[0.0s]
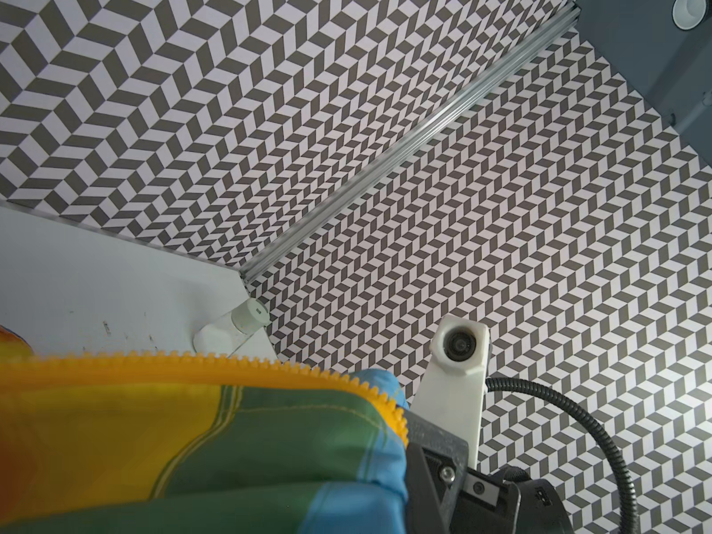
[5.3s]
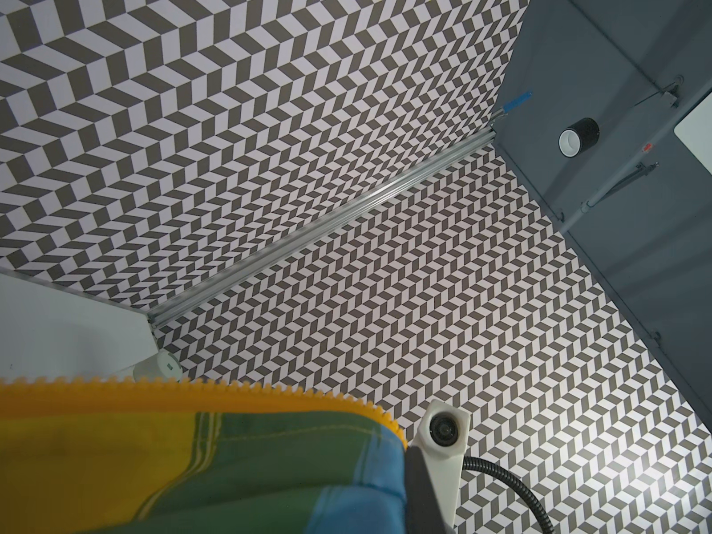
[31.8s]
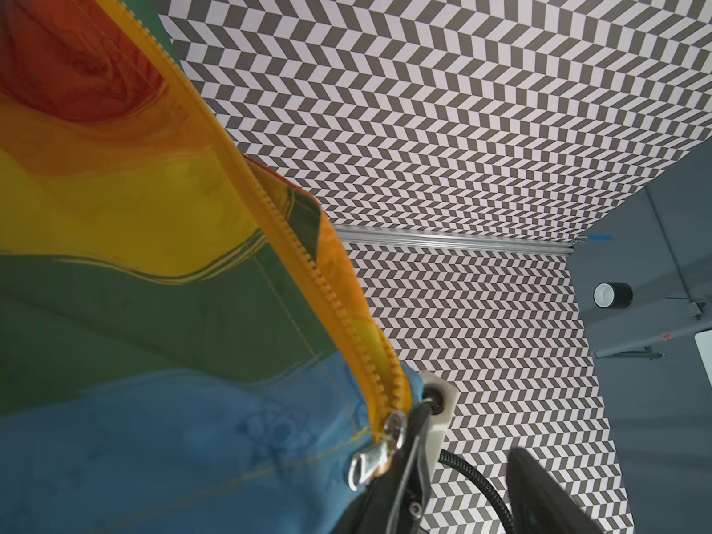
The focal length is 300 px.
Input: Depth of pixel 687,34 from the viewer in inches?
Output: approx. 15.3 inches
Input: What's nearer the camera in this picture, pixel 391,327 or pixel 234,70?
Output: pixel 234,70
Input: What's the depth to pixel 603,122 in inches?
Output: approx. 20.1 inches
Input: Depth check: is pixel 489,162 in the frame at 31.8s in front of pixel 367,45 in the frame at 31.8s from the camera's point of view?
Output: nope
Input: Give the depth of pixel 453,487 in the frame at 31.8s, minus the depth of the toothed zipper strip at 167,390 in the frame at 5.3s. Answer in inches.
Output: 19.4 inches
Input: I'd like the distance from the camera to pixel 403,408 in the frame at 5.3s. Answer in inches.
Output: approx. 24.1 inches
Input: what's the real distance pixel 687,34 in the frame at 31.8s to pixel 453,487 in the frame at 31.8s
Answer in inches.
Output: approx. 32.1 inches
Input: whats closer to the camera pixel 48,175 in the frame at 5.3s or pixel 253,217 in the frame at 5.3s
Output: pixel 48,175 in the frame at 5.3s
